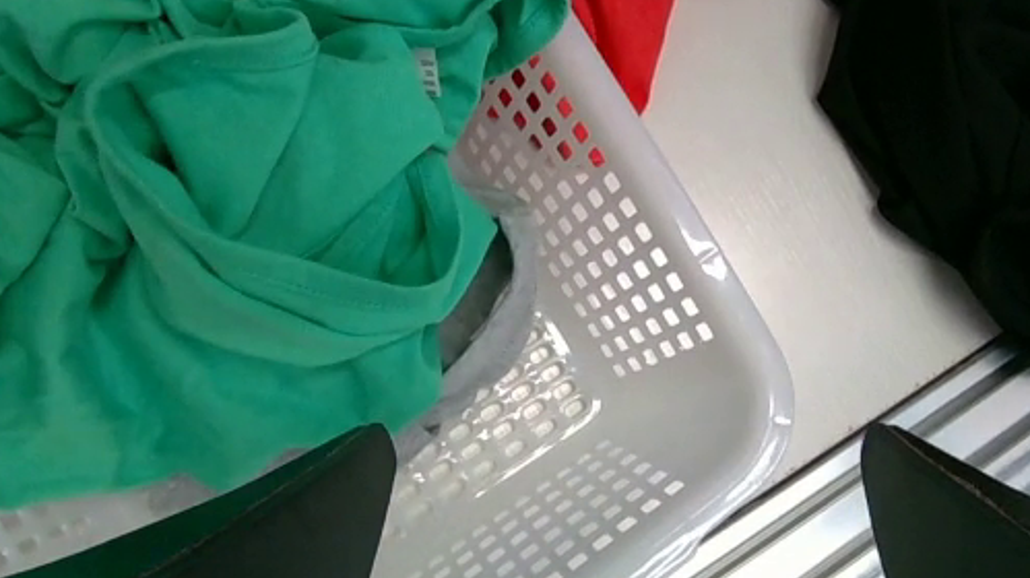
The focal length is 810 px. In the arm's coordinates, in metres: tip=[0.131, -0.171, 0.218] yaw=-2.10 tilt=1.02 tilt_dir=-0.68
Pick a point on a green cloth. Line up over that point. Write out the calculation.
Green cloth: pixel (228, 240)
Where the gripper would land: (521, 437)
Offset right in the picture ≈ -0.091 m
Offset up in the picture ≈ 0.053 m
Picture right, in the arm's axes = (cos(yaw), sin(yaw)) = (cos(-2.10), sin(-2.10)) = (-0.505, -0.863)
Picture up, in the arm's axes = (-sin(yaw), cos(yaw)) = (0.863, -0.505)
Move = offset right × picture right + offset up × picture up = -0.091 × (-0.505, -0.863) + 0.053 × (0.863, -0.505) = (0.092, 0.052) m
New position = tip + move = (0.131, -0.171) + (0.092, 0.052) = (0.223, -0.119) m
Length of the move = √(0.092² + 0.052²) = 0.106 m
Lined up before moving (within 0.02 m)? 0.106 ≥ 0.02, so no
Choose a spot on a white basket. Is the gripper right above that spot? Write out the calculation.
White basket: pixel (640, 420)
Where the gripper would land: (521, 437)
Offset right in the picture ≈ 0.046 m
Offset up in the picture ≈ 0.007 m
Picture right, in the arm's axes = (cos(yaw), sin(yaw)) = (cos(-2.10), sin(-2.10)) = (-0.505, -0.863)
Picture up, in the arm's axes = (-sin(yaw), cos(yaw)) = (0.863, -0.505)
Move = offset right × picture right + offset up × picture up = 0.046 × (-0.505, -0.863) + 0.007 × (0.863, -0.505) = (-0.017, -0.043) m
New position = tip + move = (0.131, -0.171) + (-0.017, -0.043) = (0.114, -0.214) m
Length of the move = √((-0.017)² + (-0.043)²) = 0.046 m
Lined up (within 0.02 m)? 0.046 ≥ 0.02, so no
